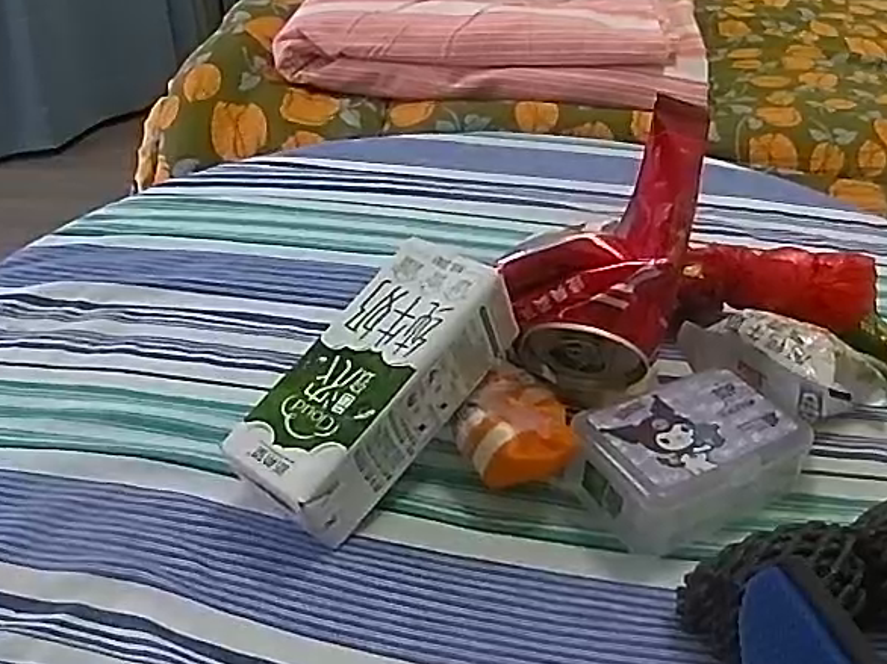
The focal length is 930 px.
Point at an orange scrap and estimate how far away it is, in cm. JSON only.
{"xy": [512, 437], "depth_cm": 34.2}
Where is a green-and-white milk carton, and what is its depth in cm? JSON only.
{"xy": [376, 387], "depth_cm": 33.3}
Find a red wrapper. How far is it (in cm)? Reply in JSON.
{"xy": [784, 279], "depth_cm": 40.1}
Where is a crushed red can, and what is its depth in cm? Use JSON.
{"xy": [580, 316], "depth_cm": 35.7}
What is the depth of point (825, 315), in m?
0.398
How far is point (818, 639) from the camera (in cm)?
9.0
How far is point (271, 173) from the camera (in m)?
0.623
